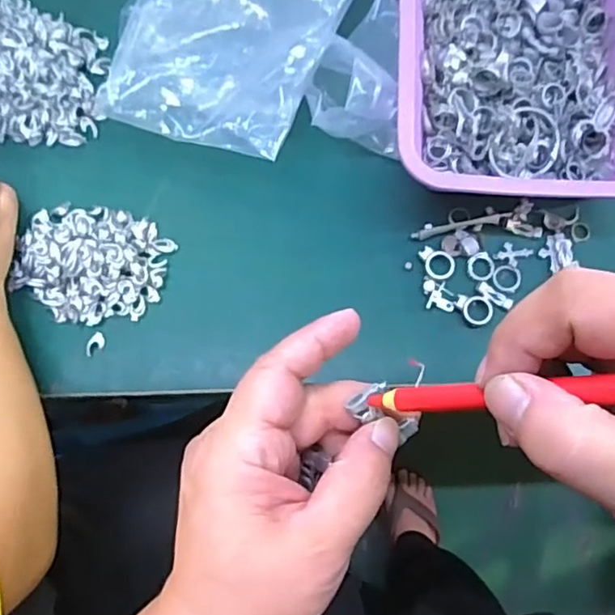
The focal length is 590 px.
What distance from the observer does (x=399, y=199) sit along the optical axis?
0.528m

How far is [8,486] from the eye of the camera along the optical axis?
0.426 metres

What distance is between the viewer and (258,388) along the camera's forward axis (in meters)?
0.206

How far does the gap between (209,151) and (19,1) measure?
0.222m

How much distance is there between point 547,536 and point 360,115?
98.5cm

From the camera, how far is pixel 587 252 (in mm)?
518

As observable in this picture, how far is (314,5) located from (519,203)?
0.799 ft

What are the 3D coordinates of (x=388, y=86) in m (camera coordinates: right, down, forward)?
(0.068, -0.176, 0.492)

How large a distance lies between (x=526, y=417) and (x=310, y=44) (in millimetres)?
429

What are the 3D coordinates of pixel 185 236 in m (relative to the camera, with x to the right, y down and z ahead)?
(-0.103, -0.060, 0.542)

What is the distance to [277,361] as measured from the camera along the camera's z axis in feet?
0.693

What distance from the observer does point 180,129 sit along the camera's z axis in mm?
509

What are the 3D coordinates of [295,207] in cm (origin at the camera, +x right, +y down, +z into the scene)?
(-0.7, -8.8, 54.9)

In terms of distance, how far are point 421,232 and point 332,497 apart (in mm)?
360

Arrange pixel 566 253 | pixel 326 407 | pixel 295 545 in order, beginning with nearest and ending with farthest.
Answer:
pixel 295 545
pixel 326 407
pixel 566 253

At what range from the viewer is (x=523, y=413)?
158 millimetres

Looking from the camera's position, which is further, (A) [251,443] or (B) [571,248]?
(B) [571,248]

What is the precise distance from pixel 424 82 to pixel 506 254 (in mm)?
167

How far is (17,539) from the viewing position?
0.418 meters

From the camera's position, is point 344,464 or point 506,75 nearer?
point 344,464

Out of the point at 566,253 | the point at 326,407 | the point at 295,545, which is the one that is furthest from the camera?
the point at 566,253

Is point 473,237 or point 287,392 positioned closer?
point 287,392

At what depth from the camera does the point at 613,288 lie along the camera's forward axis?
0.146 metres
